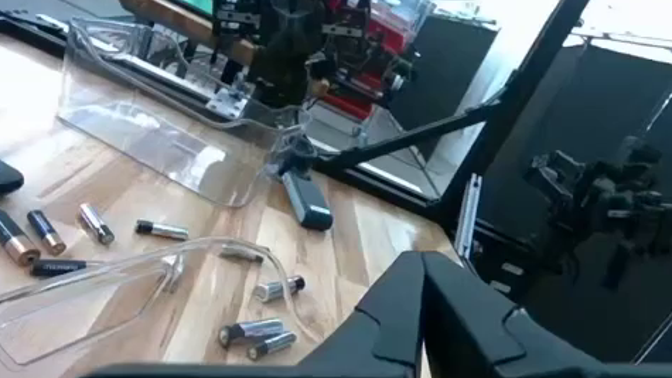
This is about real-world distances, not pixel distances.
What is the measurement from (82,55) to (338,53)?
298 mm

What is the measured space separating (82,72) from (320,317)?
0.361 meters

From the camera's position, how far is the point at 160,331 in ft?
1.066

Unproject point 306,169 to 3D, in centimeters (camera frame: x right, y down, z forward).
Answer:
(-4.1, -2.9, 68.1)

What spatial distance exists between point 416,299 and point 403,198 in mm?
749

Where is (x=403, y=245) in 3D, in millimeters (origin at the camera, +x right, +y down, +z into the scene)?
(100, 82, 660)

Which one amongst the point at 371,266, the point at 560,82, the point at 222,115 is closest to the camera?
the point at 222,115

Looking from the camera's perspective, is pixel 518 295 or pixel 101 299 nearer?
pixel 101 299

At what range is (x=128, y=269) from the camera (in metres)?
0.367

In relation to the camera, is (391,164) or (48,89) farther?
(391,164)

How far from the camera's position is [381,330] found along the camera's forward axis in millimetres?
66

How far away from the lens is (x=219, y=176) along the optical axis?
20.70 inches

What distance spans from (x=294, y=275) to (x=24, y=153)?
271mm

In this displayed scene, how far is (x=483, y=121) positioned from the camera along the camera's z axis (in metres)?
0.756

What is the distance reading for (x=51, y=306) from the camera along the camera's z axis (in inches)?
12.06

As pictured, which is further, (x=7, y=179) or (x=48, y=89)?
(x=48, y=89)

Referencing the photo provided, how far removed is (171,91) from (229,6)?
136mm

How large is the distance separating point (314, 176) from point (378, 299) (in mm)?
680

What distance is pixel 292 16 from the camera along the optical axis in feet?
1.697

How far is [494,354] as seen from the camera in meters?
0.059

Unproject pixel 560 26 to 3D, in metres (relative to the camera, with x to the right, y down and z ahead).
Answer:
(0.343, -0.248, 0.666)

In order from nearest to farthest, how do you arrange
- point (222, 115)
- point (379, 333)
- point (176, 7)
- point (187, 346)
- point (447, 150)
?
point (379, 333) < point (187, 346) < point (222, 115) < point (447, 150) < point (176, 7)

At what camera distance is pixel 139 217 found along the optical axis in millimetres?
436
